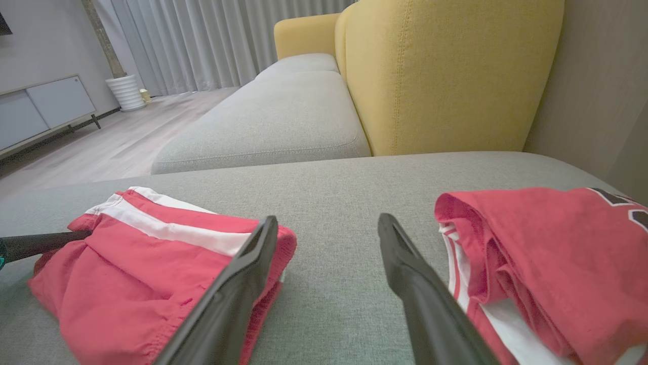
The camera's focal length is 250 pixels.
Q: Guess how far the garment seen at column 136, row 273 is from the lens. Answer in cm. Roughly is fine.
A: 20 cm
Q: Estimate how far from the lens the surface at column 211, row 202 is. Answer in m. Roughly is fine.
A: 0.32 m
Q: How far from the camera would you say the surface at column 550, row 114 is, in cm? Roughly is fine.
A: 46 cm
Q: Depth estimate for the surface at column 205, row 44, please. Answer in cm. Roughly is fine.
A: 324 cm
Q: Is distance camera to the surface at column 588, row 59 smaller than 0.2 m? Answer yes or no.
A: no
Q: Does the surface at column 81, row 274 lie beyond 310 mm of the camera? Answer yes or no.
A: no
